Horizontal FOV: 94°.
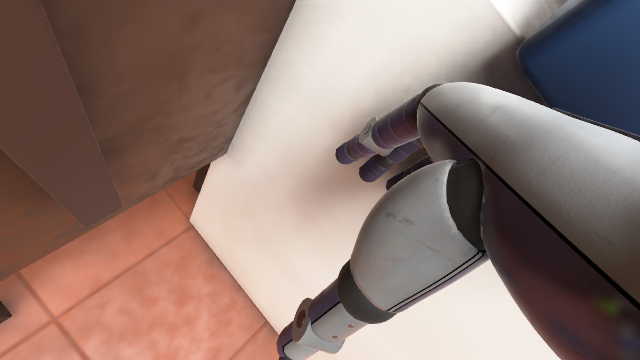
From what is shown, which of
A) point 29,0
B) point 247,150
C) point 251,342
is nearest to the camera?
point 29,0

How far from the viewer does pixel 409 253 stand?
8.3cm

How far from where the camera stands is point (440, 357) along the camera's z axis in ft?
1.13

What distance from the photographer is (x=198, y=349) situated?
795 mm

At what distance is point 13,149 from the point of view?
11.5cm

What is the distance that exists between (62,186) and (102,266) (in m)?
0.76

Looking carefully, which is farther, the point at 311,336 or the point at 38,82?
the point at 311,336

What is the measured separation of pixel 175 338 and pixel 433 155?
2.941ft

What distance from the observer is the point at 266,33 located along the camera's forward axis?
0.748 ft

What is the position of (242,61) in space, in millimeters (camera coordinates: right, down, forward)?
(-62, -95, 240)

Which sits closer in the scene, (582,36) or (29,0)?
(29,0)

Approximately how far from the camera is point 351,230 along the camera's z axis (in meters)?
0.33

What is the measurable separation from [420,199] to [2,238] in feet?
1.02

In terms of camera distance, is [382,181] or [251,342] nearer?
[382,181]

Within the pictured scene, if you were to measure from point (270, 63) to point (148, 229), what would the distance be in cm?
75.1

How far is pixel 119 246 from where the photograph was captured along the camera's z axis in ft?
2.60

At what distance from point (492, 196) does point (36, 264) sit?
97.5 cm

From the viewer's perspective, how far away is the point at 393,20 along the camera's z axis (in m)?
0.18

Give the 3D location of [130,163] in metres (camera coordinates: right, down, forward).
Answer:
(-0.166, -0.014, 0.264)

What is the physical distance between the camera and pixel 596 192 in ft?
0.17

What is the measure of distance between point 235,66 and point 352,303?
206 millimetres

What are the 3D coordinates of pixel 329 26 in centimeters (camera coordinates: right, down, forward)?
(0.7, -10.7, 20.9)

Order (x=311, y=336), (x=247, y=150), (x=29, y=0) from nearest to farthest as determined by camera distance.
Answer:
(x=29, y=0), (x=311, y=336), (x=247, y=150)
